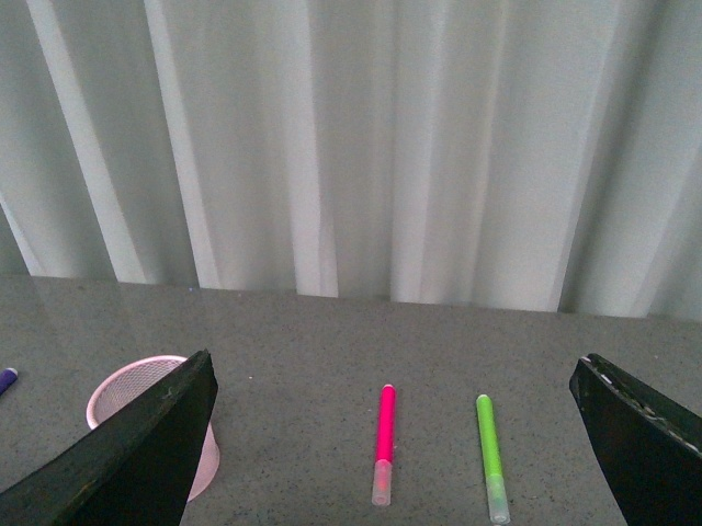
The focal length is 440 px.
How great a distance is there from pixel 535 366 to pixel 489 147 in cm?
27.5

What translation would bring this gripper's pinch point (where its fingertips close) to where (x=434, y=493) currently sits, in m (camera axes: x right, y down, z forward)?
(0.065, 0.173, 0.276)

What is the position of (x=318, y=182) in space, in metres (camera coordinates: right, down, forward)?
(-0.042, -0.110, 0.560)

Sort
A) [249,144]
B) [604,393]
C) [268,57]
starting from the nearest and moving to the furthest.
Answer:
[604,393] → [268,57] → [249,144]

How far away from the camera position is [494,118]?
52.8 cm

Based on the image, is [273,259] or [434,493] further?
[273,259]

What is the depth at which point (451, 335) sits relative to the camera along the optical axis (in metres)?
0.565

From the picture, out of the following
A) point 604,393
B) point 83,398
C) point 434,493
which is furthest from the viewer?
point 83,398

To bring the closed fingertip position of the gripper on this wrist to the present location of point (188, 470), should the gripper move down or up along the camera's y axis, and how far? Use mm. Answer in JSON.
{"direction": "down", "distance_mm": 19}

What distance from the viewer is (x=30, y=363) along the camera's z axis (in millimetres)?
531

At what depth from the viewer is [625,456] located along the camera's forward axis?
0.082 metres

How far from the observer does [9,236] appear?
2.296 feet

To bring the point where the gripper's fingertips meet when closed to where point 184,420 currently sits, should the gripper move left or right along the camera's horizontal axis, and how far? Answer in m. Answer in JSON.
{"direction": "left", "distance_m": 0.040}

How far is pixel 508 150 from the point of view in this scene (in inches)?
21.06

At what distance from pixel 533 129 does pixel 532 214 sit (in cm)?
10.5

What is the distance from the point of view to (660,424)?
74 millimetres

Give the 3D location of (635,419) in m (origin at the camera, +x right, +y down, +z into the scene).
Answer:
(0.052, 0.028, 0.079)

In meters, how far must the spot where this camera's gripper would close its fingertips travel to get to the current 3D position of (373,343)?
0.459

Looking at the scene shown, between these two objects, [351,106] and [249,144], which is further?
[249,144]

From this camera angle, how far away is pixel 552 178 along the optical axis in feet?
1.712

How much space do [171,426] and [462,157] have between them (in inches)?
20.82

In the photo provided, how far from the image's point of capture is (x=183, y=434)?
0.279ft

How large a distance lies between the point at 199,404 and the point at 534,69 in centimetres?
52.0

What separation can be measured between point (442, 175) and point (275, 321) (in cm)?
29.3

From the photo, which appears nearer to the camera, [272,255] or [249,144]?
[249,144]

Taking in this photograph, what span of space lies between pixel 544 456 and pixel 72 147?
2.336 feet

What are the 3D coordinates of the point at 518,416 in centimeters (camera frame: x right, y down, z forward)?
(17.2, 15.3, 44.7)
